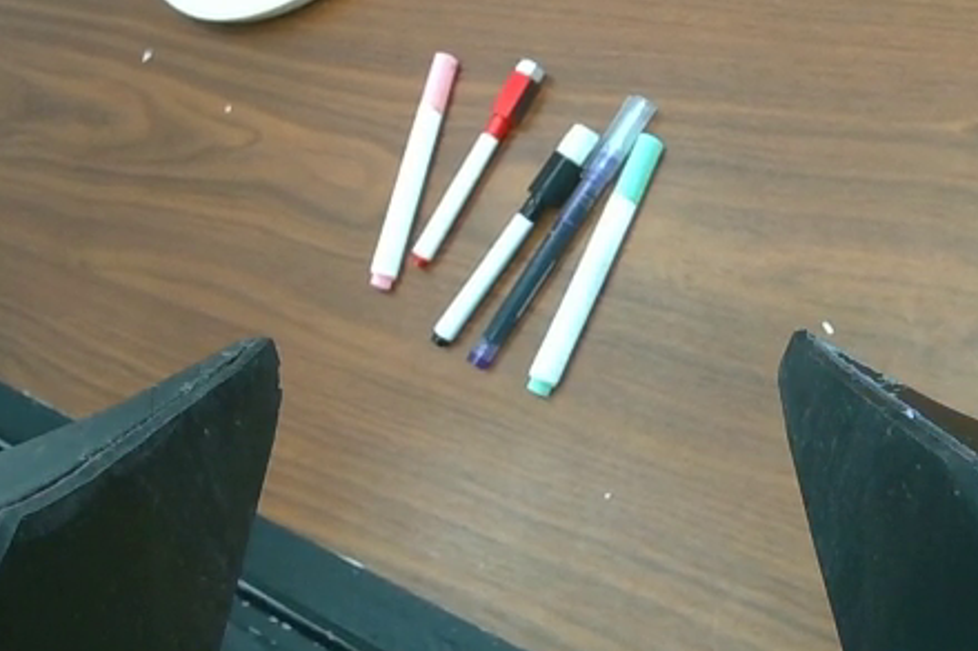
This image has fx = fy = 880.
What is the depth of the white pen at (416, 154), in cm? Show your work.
Real span ≈ 12.2 cm
Edges: (379, 287), (446, 54)
Span in pixels = √((446 − 379)² + (287 − 54)²) = 242 px
Depth = focal length × real span / span in pixels = 880 × 12.2 / 242 = 44.4 cm
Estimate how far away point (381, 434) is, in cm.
40.8
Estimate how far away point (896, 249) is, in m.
0.340
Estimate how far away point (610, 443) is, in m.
0.364
